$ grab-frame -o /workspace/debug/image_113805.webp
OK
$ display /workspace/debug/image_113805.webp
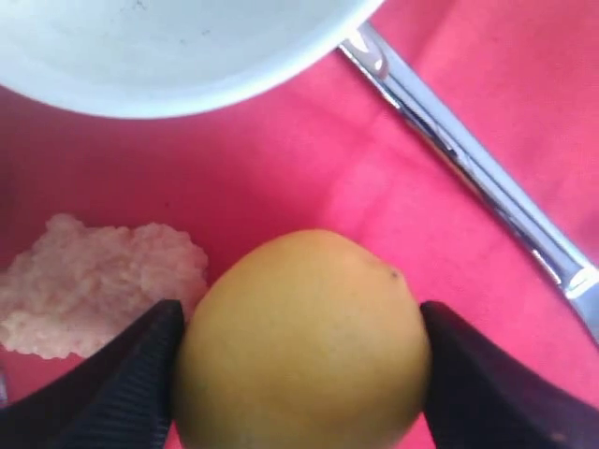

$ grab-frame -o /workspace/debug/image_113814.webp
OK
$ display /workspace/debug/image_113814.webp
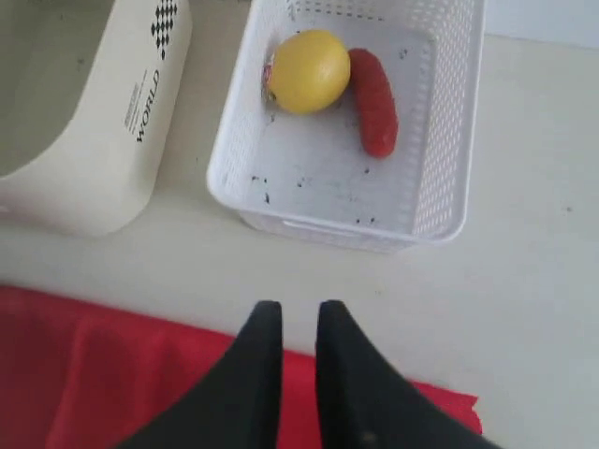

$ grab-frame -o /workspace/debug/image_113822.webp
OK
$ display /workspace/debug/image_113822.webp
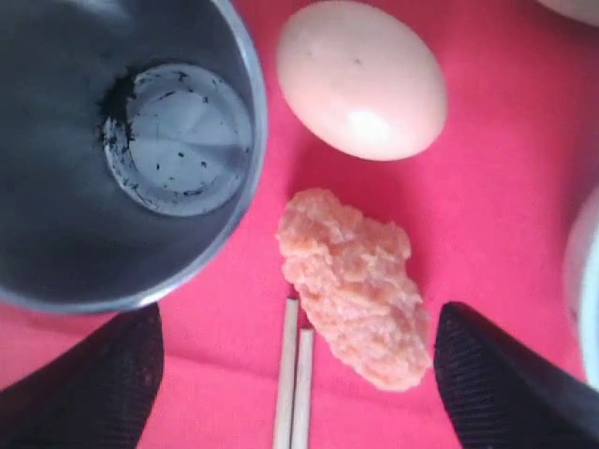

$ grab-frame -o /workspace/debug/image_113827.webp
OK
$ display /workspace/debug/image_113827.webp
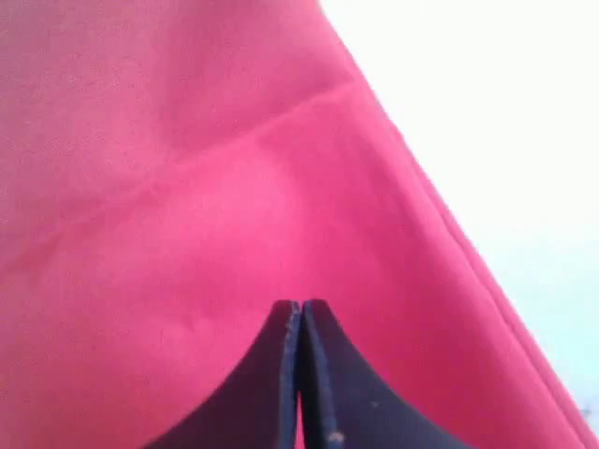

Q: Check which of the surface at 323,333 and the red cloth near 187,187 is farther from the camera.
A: the red cloth near 187,187
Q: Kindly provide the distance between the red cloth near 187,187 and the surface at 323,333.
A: 11 centimetres
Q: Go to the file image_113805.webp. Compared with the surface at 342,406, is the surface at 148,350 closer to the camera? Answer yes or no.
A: no
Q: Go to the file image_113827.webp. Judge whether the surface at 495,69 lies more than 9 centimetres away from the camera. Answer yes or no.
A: yes
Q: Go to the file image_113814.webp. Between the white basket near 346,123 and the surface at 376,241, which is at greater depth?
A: the white basket near 346,123
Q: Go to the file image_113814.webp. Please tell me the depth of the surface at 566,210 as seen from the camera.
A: 34 centimetres
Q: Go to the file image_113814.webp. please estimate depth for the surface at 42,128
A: 37 centimetres
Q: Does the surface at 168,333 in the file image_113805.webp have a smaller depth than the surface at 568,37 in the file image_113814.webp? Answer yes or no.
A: yes
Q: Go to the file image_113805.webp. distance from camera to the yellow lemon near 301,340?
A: 9 centimetres
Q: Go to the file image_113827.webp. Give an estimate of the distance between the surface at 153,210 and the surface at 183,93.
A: 5 centimetres
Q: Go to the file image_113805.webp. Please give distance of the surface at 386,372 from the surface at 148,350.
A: 5 centimetres
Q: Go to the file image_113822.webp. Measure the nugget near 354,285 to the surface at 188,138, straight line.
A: 8 centimetres
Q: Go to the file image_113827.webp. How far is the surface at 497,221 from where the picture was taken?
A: 19 centimetres
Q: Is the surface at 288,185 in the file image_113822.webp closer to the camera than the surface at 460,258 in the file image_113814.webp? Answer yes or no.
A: yes
